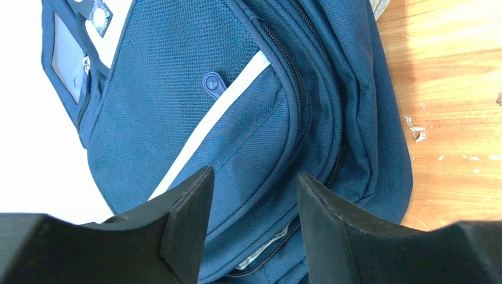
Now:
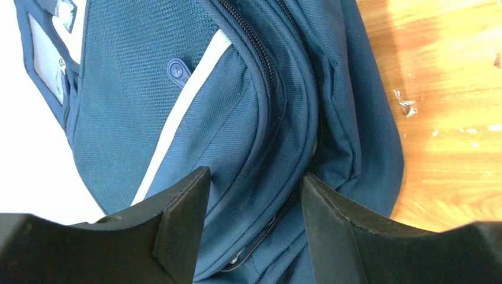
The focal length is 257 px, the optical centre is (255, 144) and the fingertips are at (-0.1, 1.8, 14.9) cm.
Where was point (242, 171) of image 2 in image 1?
[267, 180]
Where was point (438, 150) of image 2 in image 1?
[443, 173]
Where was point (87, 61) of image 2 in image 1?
[118, 66]
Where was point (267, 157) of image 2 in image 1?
[289, 169]
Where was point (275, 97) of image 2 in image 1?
[303, 115]
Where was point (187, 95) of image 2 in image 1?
[221, 106]
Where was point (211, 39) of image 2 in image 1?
[250, 59]
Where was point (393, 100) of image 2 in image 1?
[405, 125]
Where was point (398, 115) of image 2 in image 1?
[408, 139]
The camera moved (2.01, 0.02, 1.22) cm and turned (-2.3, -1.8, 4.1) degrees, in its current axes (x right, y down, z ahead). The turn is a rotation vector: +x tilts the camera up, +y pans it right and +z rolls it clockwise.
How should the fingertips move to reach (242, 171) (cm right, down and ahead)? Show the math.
Match in image 1: (267, 180)
Lens distortion: small
Corrected for the turn = (267, 180) rotated by (2.3, 1.8, -4.1) degrees = (277, 168)
Parallax in x = 277 − 242 = 35 px
Pixels from centre = 277 − 255 = 22 px
Depth = (focal length × move right − pixels from centre × move ahead) / parallax = (257 × 2.01 − 22 × 1.22) / 35 = (516.57 − 26.84) / 35 = 489.73 / 35 = 14.0 cm
Right of the camera = (x − centre x) × depth / focal length = (242 − 255) × 14.0 / 257 = -0.7 cm
Down from the camera = (y − centre y) × depth / focal length = (171 − 144) × 14.0 / 257 = 1.5 cm
From the fingertips = (right, down, depth) − fingertips = (-0.7, 1.5, 14.0) − (-0.1, 1.8, 14.9) = (-0.6, -0.3, -0.9) cm
Between the fingers? yes
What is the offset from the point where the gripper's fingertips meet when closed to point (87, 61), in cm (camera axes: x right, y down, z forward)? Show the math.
Match in image 1: (118, 66)
Lens distortion: small
Corrected for the turn = (118, 66) rotated by (2.3, 1.8, -4.1) degrees = (121, 66)
Parallax in x = 121 − 87 = 34 px
Pixels from centre = 121 − 255 = -134 px
Depth = (focal length × move right − pixels from centre × move ahead) / parallax = (257 × 2.01 − (-134) × 1.22) / 34 = (516.57 − (-163.48)) / 34 = 680.05 / 34 = 20.0 cm
Right of the camera ≈ -13.3 cm
Down from the camera ≈ -6.5 cm
From the fingertips = (right, down, depth) − fingertips = (-13.3, -6.5, 20.0) − (-0.1, 1.8, 14.9) = (-13.2, -8.3, 5.1) cm
Between the fingers? no
